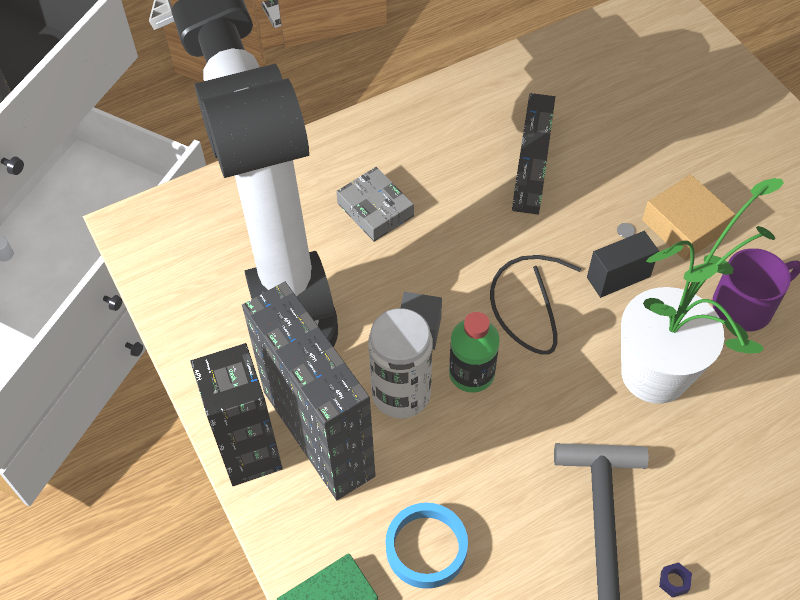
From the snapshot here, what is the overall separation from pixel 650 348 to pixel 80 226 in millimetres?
1161

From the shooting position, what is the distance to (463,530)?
124.8 cm

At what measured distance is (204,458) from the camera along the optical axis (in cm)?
132.5

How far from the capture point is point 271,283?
127.5 centimetres

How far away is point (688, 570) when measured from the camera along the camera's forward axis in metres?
1.227

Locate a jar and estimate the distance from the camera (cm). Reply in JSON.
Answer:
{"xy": [400, 362], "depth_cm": 122.9}

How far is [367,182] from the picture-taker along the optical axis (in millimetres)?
1514

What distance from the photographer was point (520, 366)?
139.0 cm

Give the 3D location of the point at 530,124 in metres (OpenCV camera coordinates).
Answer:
(0.188, -0.252, 1.546)

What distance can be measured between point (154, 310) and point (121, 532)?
0.739m

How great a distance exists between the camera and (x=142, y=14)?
9.025 ft

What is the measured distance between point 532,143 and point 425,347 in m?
0.435

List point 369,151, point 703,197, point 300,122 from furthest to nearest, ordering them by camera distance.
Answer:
1. point 369,151
2. point 703,197
3. point 300,122

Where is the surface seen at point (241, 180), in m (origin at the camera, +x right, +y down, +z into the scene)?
(-0.170, -0.128, 1.151)

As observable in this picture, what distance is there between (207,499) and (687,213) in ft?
3.541

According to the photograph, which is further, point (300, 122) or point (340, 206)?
point (340, 206)

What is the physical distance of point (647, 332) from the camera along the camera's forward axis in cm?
128.7

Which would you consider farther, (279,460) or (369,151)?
(369,151)
